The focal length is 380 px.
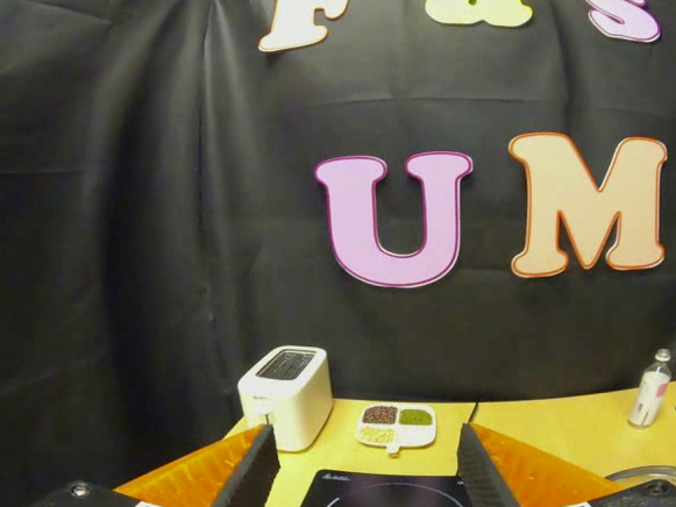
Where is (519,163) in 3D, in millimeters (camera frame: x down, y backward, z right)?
(-197, -623, 338)

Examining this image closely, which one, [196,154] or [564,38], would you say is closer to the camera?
[564,38]

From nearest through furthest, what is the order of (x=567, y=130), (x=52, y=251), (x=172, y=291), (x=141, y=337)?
(x=52, y=251)
(x=567, y=130)
(x=141, y=337)
(x=172, y=291)

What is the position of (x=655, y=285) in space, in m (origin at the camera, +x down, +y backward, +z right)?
(0.072, -0.565, 0.658)

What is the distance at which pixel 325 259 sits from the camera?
775 mm

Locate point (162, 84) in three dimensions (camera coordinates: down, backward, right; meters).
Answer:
(-0.452, -0.727, -0.424)

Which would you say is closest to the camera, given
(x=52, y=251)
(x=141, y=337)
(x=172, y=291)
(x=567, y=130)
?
(x=52, y=251)

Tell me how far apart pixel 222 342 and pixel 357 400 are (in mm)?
372

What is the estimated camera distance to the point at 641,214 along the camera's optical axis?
0.549 m

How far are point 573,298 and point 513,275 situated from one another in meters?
0.140

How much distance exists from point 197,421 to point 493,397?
2.397ft

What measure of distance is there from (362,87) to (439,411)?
2.572 ft

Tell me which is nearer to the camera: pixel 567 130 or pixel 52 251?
pixel 52 251

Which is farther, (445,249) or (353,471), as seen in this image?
(445,249)

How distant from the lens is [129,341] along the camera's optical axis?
664 mm

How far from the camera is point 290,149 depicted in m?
0.766

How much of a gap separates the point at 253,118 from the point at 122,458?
2.914ft

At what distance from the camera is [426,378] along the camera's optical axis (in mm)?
744

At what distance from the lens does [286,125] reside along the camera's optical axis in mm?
762

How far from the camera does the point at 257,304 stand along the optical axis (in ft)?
2.744

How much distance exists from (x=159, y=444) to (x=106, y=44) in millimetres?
994

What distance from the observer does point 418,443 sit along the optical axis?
1.898ft

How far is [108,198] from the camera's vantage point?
2.048 feet
